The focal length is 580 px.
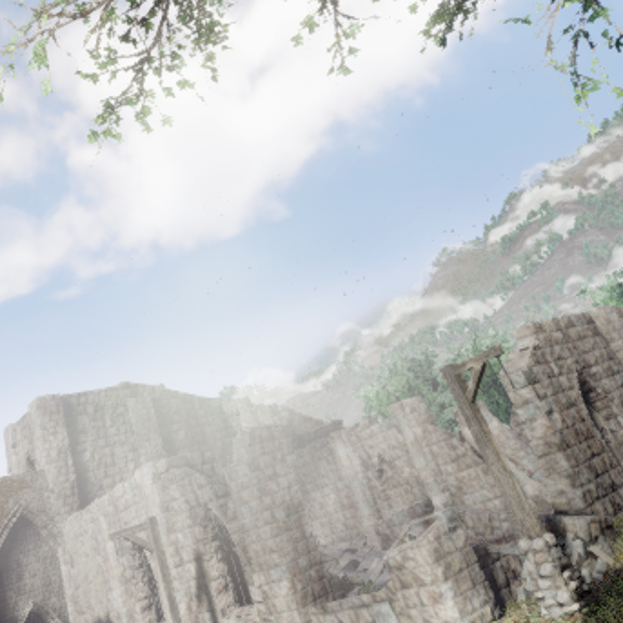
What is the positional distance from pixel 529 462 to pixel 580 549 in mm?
12258

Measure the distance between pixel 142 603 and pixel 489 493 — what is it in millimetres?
15368

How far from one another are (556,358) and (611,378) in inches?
121

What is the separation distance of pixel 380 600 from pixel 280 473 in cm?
419

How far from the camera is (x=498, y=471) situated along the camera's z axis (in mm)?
13134

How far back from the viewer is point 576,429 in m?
19.3

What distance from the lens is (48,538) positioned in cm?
2652

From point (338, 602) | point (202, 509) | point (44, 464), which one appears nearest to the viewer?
point (338, 602)

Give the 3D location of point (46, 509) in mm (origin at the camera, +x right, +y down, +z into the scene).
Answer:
(-12426, 9018, 26792)

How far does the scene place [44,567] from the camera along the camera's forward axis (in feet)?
85.2

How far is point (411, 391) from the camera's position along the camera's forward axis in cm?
4965

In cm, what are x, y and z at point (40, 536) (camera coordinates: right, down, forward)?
(-1242, 1004, 2635)

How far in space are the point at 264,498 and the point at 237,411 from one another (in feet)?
105

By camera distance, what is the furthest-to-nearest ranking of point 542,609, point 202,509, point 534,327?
1. point 534,327
2. point 202,509
3. point 542,609

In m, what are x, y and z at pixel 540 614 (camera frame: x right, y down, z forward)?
(4.12, 5.57, 12.71)

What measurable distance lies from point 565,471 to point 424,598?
7119mm

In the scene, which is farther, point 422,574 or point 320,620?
point 320,620

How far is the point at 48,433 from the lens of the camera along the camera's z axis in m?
28.1

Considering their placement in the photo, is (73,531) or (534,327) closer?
(534,327)

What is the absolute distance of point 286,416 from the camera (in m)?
44.5

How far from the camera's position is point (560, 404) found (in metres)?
19.5

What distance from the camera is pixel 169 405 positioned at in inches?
1322

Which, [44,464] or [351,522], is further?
[351,522]
